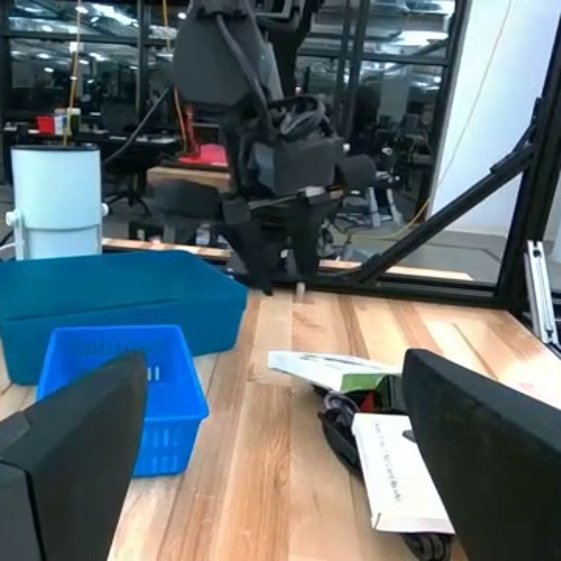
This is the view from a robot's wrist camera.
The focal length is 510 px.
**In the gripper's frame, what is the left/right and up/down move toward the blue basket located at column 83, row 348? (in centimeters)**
left 14.6 cm, down 15.2 cm

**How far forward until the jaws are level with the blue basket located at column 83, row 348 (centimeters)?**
30.8 cm

